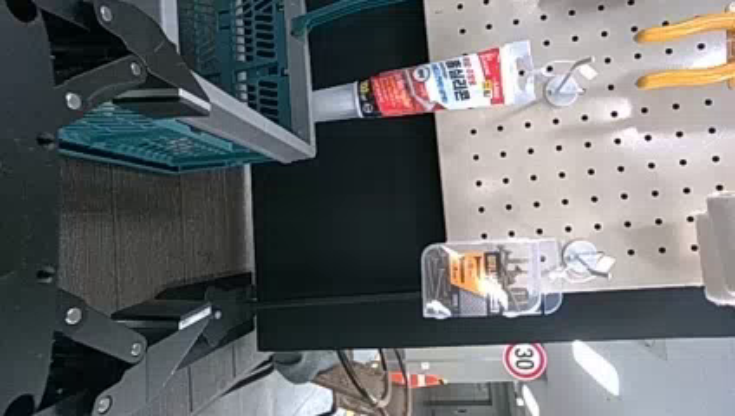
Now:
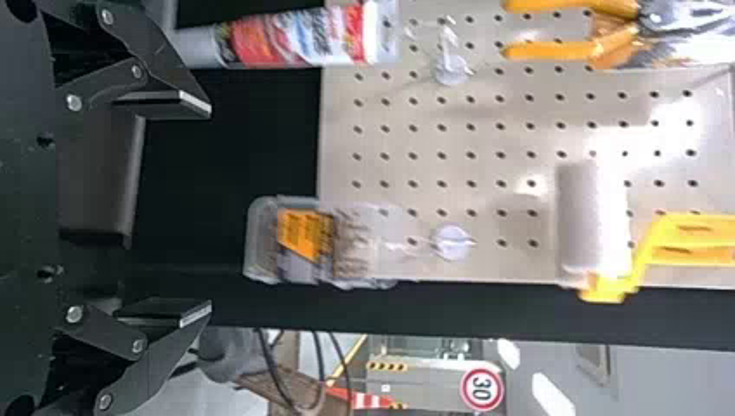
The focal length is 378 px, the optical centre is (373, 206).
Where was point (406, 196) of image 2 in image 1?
[531, 217]
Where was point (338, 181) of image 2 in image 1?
[464, 208]
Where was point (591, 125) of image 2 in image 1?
[712, 131]
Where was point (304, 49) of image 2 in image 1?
[443, 97]
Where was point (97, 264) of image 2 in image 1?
[237, 304]
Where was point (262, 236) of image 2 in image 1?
[436, 280]
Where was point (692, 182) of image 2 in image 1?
out of view
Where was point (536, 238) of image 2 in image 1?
[664, 245]
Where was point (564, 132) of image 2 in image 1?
[683, 140]
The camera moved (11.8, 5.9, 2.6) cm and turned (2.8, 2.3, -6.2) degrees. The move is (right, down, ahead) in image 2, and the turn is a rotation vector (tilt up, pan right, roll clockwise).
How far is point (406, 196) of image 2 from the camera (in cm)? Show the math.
Match in image 1: (531, 217)
Lens distortion: small
With the camera's turn undone = (531, 217) rotated by (-2.8, -2.3, 6.2) degrees = (511, 251)
Shift in x = 511 − 406 = 105 px
Pixels from centre = 511 − 373 = 138 px
Depth = (focal length × move right − pixels from centre × move ahead) ÷ shift = (378 × 11.8 − 138 × 2.6) ÷ 105 = (4460.4 − 358.8) ÷ 105 = 4101.6 ÷ 105 = 39.1 cm
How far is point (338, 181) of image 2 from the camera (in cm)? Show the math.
Match in image 1: (464, 208)
Lens distortion: small
With the camera's turn undone = (464, 208) rotated by (-2.8, -2.3, 6.2) degrees = (447, 235)
Shift in x = 447 − 338 = 109 px
Pixels from centre = 447 − 373 = 74 px
Depth = (focal length × move right − pixels from centre × move ahead) ÷ shift = (378 × 11.8 − 74 × 2.6) ÷ 109 = (4460.4 − 192.4) ÷ 109 = 4268 ÷ 109 = 39.2 cm
